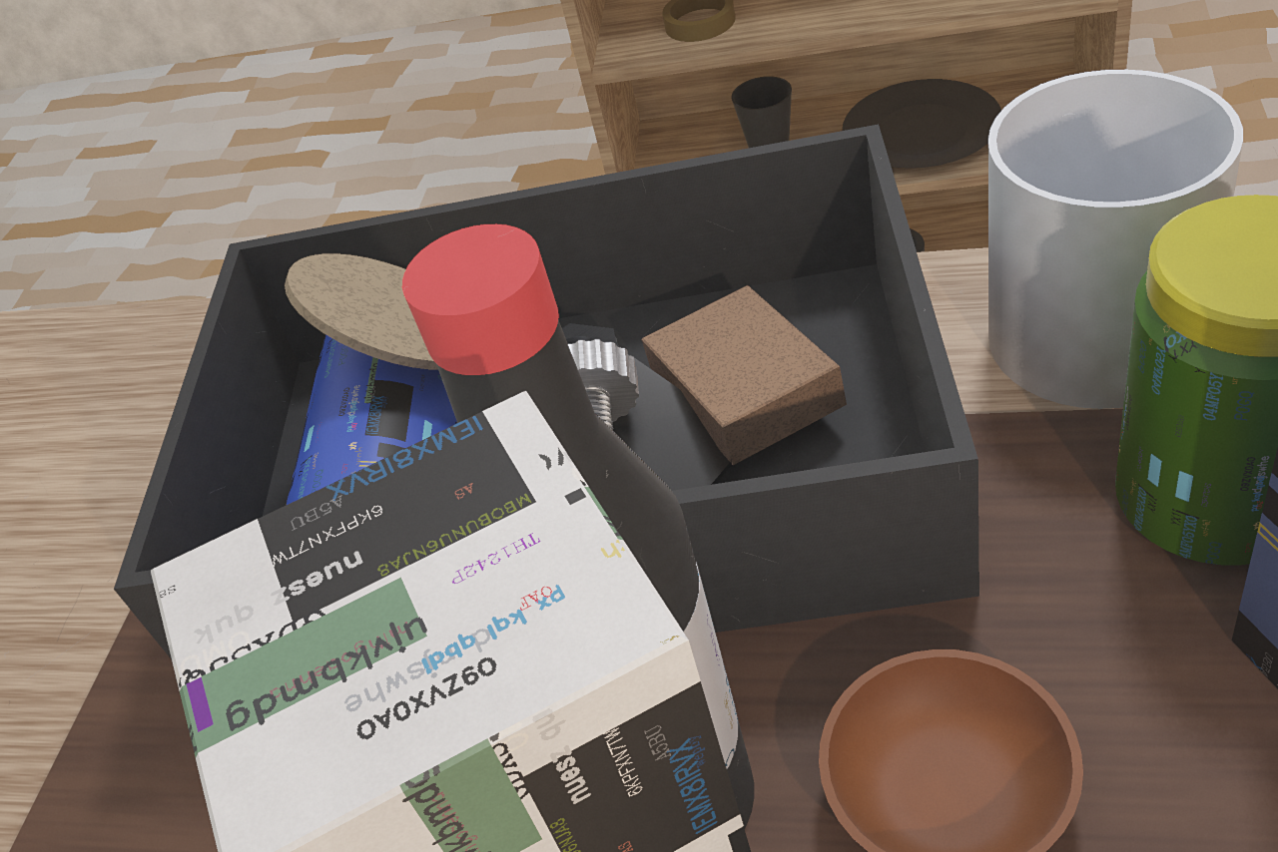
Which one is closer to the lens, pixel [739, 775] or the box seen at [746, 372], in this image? Pixel [739, 775]
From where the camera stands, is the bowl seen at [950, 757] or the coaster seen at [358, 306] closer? The bowl
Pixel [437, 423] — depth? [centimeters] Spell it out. Fifty centimetres
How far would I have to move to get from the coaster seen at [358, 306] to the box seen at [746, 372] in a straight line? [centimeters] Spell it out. Sixteen centimetres
